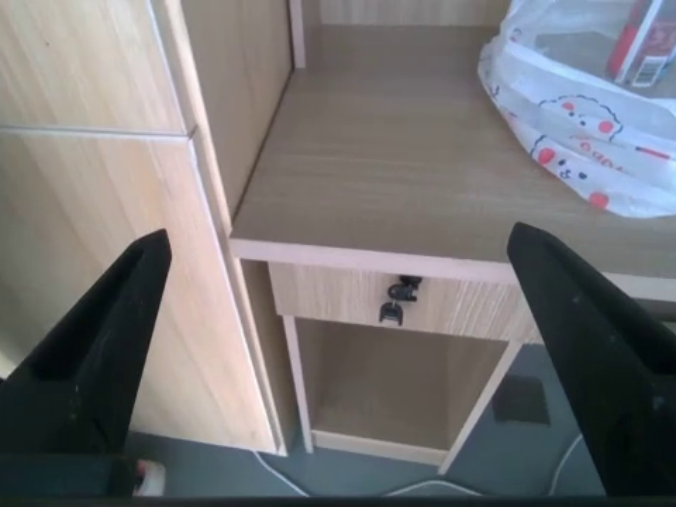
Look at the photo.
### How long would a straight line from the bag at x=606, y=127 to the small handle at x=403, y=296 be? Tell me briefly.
About 9.2 inches, straight-line.

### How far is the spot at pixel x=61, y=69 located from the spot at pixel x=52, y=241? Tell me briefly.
Around 8.6 inches, point to point.

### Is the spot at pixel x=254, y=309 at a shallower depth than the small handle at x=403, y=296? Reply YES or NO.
NO

